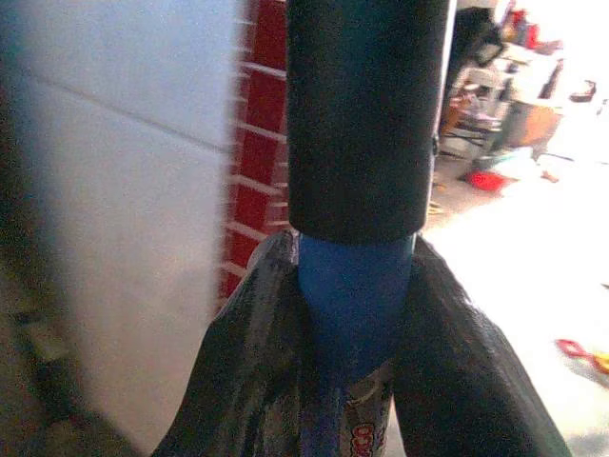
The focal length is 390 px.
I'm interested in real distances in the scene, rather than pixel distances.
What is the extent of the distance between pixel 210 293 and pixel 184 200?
10.6 cm

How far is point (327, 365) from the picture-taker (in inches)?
2.88

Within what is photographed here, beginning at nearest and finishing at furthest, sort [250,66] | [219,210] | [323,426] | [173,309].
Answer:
[323,426] → [250,66] → [219,210] → [173,309]

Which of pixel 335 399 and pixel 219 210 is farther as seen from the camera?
pixel 219 210

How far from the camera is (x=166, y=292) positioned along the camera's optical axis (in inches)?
18.45

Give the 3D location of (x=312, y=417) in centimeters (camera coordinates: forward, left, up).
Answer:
(8.3, -0.2, -4.2)

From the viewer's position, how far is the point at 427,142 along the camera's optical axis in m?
0.061

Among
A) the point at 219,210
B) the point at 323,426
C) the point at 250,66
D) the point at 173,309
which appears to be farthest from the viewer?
the point at 173,309

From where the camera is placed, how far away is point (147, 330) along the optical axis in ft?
1.734

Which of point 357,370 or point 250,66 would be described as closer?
point 357,370

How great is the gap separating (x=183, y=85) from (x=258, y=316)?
1.056 ft

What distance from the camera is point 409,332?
2.70 inches

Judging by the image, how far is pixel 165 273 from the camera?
0.455 m

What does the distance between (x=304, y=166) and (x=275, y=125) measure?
0.248 meters

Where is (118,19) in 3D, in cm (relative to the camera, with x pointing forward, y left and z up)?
(34.6, 16.7, 18.2)

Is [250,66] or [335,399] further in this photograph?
[250,66]

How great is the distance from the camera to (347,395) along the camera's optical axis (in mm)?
76

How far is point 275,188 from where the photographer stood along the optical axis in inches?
12.70

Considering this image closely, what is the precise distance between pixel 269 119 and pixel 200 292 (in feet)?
0.736

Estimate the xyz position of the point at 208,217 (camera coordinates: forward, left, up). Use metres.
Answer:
(0.381, 0.094, 0.006)

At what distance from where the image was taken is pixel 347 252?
6.3 cm

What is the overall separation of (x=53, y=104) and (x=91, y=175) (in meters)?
0.088
